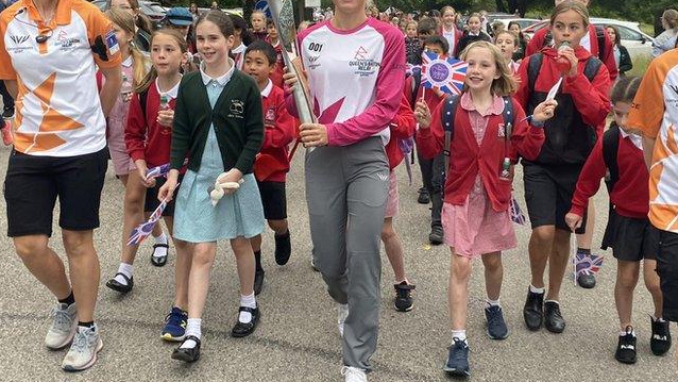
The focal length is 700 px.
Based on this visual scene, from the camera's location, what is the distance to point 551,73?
163 inches

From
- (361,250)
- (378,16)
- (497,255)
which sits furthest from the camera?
(378,16)

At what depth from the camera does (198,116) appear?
3.82 m

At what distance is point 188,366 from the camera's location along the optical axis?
145 inches

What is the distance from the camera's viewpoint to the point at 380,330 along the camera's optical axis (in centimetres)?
424

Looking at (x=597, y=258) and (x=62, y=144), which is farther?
(x=597, y=258)

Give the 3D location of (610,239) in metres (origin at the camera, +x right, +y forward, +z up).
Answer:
(1.56, 4.03, -0.28)

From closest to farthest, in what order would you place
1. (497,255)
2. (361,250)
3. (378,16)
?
(361,250) → (497,255) → (378,16)

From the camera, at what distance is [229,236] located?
3.92 m

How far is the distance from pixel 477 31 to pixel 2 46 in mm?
7507

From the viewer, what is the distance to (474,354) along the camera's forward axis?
3924 mm

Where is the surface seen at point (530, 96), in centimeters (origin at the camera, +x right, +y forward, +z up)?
(115, 422, 57)

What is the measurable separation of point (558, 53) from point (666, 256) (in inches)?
54.5

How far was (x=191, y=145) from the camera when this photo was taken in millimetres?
3885

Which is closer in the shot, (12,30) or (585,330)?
(12,30)

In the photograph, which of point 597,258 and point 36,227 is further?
point 597,258

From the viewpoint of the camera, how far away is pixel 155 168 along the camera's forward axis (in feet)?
14.5

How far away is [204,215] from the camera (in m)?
3.85

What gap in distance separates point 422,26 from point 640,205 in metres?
5.80

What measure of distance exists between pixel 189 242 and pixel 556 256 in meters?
2.20

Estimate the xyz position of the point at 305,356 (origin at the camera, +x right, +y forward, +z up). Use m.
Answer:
(-0.18, 3.86, -0.91)

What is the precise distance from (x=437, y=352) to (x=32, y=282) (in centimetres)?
277

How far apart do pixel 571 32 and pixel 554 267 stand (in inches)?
54.9
